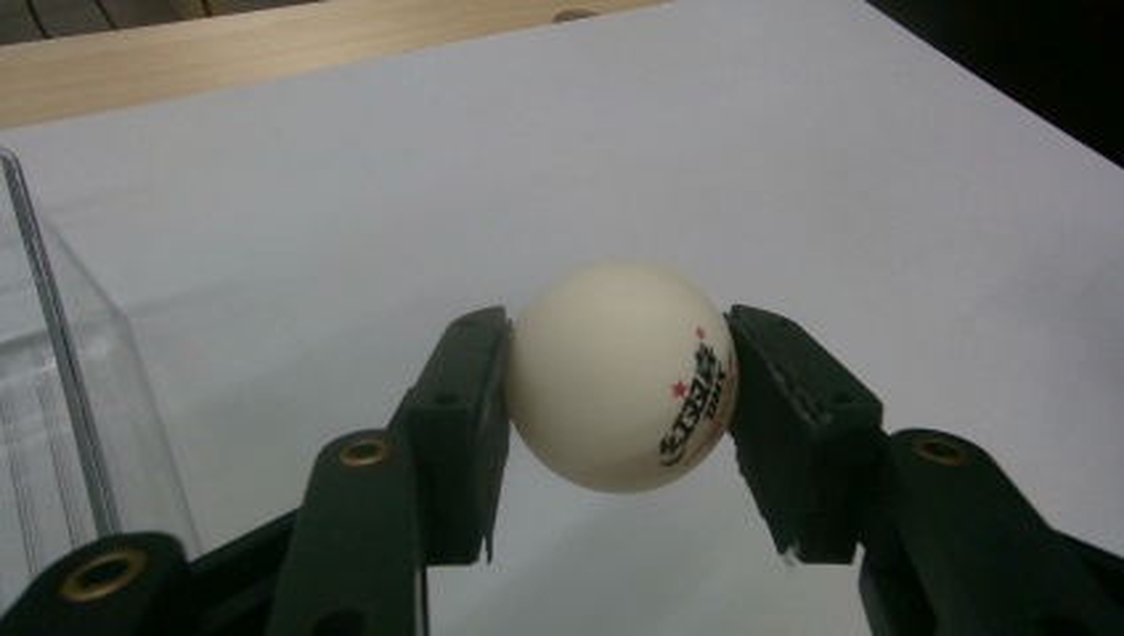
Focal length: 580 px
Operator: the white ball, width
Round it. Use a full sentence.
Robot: In reality, the white ball is 3 centimeters wide.
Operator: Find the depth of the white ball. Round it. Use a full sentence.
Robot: The z-distance from the camera to the white ball is 7 centimeters.
